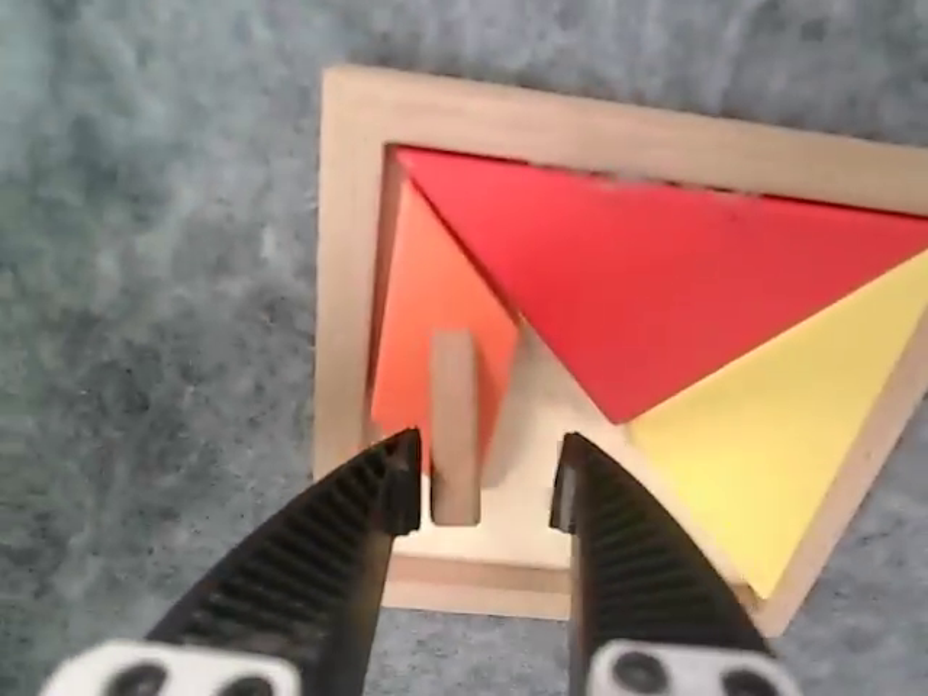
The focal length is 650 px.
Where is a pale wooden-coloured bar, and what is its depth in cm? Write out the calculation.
Pixel: (454, 428)
Opposite edges: (452, 331), (456, 525)
Apparent size = √((456 - 452)² + (525 - 331)²) = 194 px
Physical size ≈ 3.8 cm
Distance from the camera = focal length × physical size / apparent size = 650 × 3.8 / 194 = 12.7 cm
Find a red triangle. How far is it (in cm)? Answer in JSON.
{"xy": [651, 289], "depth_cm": 11.7}
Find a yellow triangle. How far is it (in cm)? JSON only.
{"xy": [769, 448], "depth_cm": 13.7}
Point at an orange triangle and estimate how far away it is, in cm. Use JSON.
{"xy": [435, 313], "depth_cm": 12.1}
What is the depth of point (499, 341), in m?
0.122
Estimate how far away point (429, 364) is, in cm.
12.4
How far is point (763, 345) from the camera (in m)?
0.124
